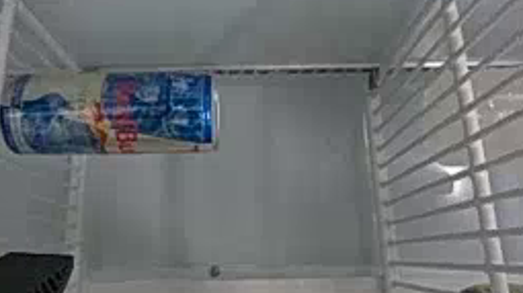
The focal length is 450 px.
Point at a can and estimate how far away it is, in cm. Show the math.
Pixel: (89, 113)
Opposite edges: (1, 112), (216, 112)
Apparent size = 216 − 1 = 215 px
Real size ≈ 13.1 cm
Distance from the camera = focal length × real size ÷ apparent size = 450 × 13.1 ÷ 215 = 27.4 cm
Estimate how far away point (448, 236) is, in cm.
27.3
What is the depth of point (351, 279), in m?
0.391
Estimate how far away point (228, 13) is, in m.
0.331
